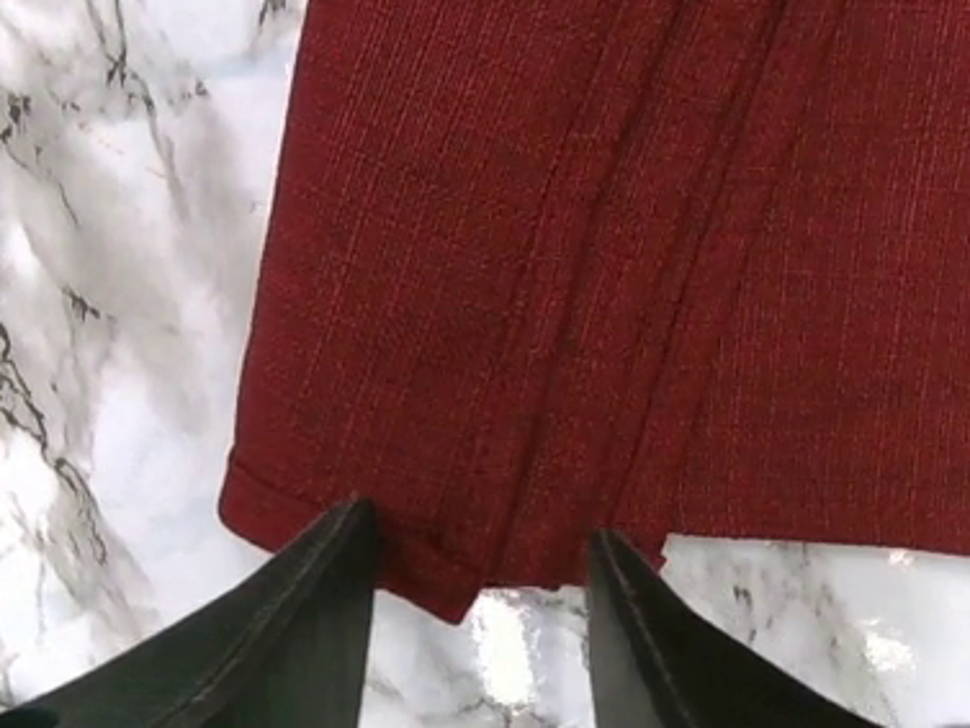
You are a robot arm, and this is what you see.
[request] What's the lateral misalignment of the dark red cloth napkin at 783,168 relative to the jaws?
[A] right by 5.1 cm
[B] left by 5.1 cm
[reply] A
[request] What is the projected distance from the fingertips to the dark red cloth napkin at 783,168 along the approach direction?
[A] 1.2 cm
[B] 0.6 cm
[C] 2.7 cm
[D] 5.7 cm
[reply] D
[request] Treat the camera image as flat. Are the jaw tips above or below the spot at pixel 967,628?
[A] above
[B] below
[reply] A
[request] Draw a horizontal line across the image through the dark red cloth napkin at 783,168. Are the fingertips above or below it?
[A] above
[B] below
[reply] B
